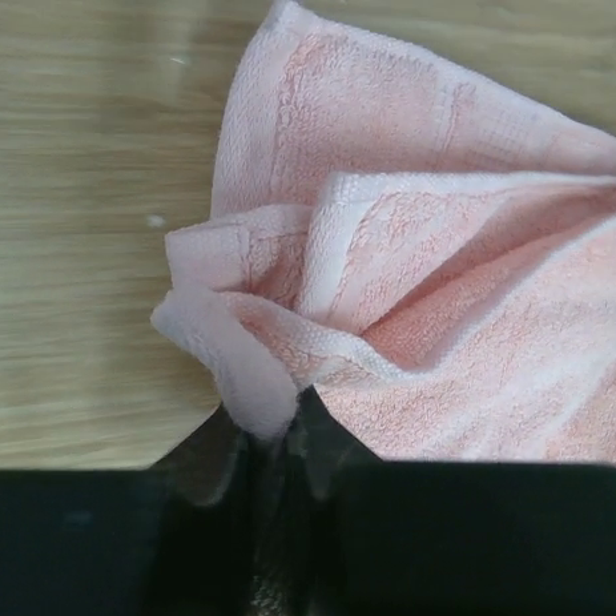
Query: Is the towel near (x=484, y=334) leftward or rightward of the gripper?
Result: right
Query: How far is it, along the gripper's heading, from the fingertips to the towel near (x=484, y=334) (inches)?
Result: 2.0
